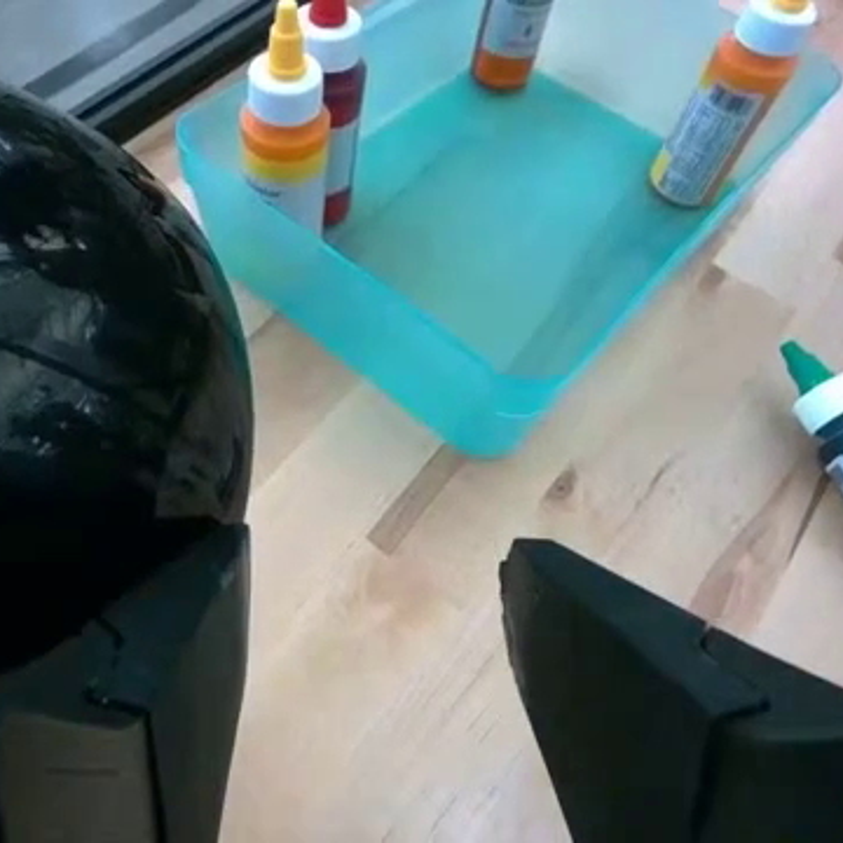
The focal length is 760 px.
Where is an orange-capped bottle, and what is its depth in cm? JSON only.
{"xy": [752, 66], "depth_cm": 31.7}
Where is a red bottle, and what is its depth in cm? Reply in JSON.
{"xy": [345, 101], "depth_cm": 30.6}
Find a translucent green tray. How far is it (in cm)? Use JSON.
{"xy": [511, 242], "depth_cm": 36.5}
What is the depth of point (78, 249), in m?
0.091
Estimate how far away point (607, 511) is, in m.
0.293
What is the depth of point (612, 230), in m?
0.372
